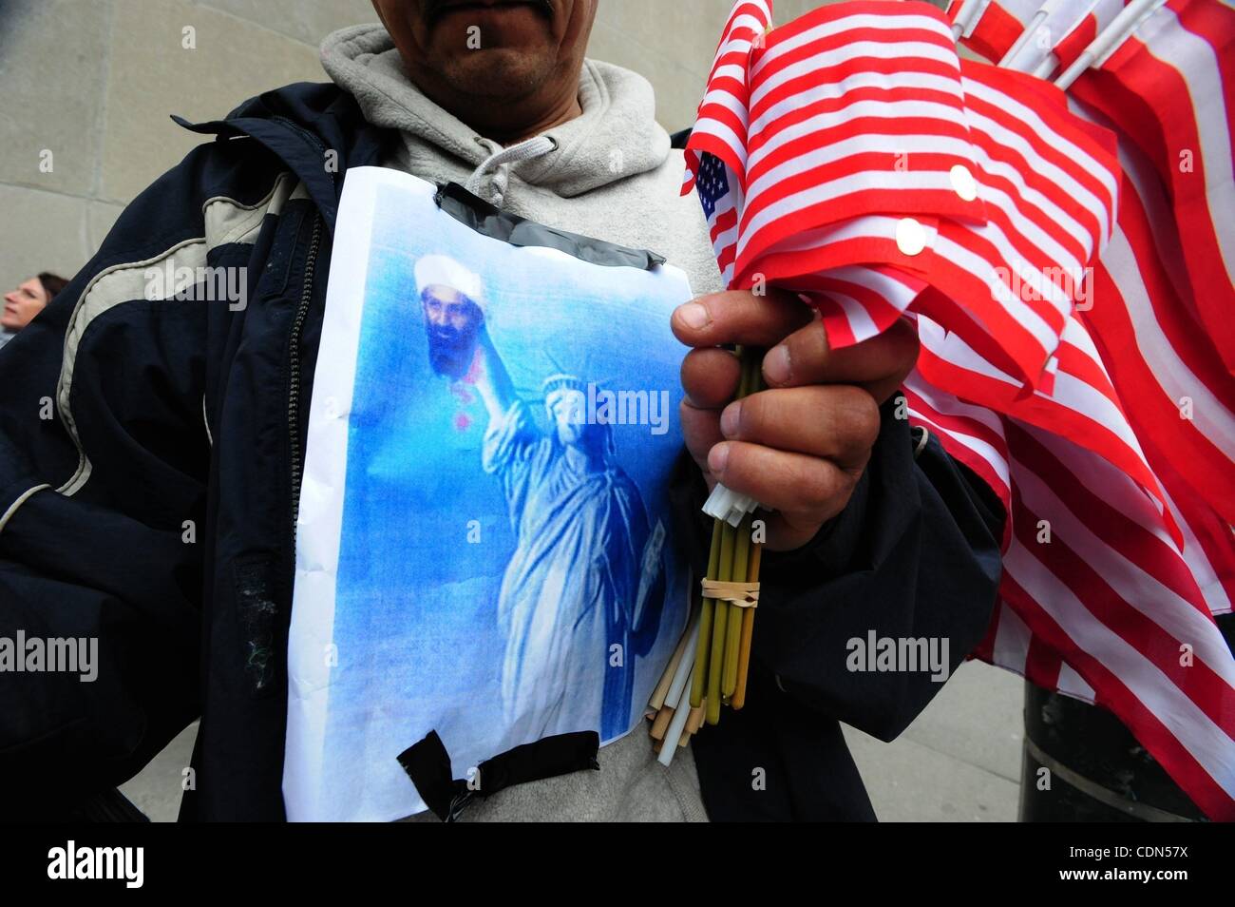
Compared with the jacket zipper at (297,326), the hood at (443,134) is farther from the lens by eight centimetres.
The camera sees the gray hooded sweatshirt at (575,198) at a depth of fifty-three centimetres.
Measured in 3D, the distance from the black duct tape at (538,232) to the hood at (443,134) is nine centimetres.
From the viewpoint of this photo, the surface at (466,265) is forty-two centimetres away.
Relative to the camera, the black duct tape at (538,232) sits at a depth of forty-six centimetres.
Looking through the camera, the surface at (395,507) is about thirty-eight centimetres away.
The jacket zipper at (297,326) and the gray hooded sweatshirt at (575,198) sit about nineteen centimetres from each other.
